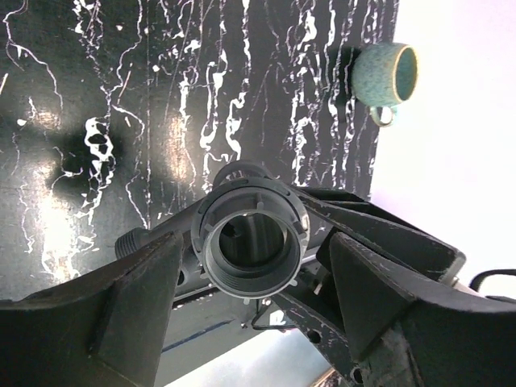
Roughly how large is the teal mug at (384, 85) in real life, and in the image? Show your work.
Real size ≈ 14.5 cm
Opposite edges: (384, 43), (384, 126)
Size in the image = 126 - 43 = 83 px
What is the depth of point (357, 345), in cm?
10.8
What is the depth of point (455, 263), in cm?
16.3
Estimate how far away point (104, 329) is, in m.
0.074
